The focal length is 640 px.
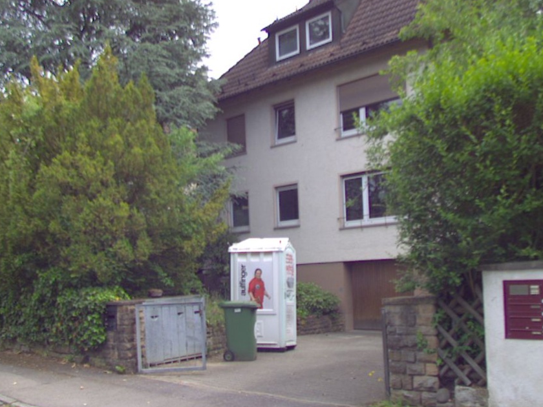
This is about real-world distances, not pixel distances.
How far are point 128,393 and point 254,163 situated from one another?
579 inches

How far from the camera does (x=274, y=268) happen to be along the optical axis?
1279 cm

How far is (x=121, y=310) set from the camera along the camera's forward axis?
33.1ft

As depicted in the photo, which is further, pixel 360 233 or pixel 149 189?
pixel 360 233

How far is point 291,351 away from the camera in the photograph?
13.0 meters

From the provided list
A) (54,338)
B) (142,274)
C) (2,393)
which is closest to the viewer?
(2,393)

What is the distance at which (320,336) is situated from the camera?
1904 centimetres

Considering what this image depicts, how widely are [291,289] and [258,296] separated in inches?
30.9

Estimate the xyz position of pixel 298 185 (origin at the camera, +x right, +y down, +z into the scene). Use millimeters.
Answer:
(845, -549, 21745)

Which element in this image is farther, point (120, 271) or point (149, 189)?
point (149, 189)

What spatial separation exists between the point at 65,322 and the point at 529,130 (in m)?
7.17

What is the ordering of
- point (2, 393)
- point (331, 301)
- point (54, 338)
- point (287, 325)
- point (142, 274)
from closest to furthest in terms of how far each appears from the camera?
point (2, 393)
point (54, 338)
point (142, 274)
point (287, 325)
point (331, 301)

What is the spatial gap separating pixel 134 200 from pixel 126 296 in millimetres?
1733

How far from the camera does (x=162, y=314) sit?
1103 centimetres

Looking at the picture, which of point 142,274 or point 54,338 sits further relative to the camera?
point 142,274

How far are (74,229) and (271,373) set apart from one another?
472 centimetres

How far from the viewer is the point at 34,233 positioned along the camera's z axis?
33.3 feet

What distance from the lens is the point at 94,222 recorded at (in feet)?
31.4

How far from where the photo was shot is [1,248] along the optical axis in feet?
35.3

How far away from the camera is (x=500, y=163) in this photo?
6224mm

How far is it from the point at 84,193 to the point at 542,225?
655 centimetres

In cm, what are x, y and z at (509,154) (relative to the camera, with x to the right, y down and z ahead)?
(195, -38, 558)

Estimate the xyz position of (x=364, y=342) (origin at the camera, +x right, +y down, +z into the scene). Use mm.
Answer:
(2861, 4216, 20078)
